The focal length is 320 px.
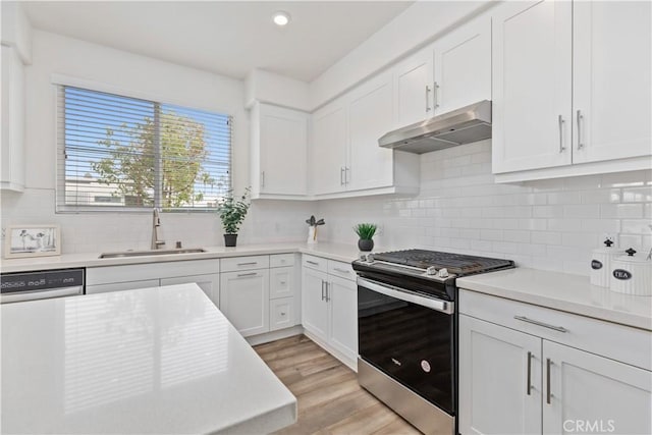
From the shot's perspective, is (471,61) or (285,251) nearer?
(471,61)

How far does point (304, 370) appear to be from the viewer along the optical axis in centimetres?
253

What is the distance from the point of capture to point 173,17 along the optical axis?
245 cm

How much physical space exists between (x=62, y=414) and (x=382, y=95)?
8.58 ft

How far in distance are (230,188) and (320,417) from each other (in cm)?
241

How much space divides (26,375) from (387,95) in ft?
8.35

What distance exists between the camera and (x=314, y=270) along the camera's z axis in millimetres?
2928

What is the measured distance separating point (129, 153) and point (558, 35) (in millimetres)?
3317

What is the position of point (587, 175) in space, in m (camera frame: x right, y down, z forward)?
(1.35, -0.22, 1.65)

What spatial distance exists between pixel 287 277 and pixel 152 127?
1.98m

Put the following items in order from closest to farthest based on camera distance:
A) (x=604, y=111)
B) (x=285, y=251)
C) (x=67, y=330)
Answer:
1. (x=67, y=330)
2. (x=604, y=111)
3. (x=285, y=251)

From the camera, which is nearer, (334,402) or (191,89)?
(334,402)

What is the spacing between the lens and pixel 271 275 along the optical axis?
10.0 feet

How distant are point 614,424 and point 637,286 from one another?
53 centimetres

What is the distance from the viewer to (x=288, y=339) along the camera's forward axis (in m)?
3.15

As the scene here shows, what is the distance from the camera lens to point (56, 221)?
8.80 feet

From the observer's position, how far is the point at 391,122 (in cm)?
250

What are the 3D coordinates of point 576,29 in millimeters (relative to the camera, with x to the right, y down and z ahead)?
(1160, -874, 1478)

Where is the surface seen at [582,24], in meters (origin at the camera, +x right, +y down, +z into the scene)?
(1.17, -0.88, 1.46)

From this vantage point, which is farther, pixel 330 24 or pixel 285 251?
pixel 285 251

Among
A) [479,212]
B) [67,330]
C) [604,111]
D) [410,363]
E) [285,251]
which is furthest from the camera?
[285,251]

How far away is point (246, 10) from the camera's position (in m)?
2.36

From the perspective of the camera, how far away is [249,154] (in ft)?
11.8
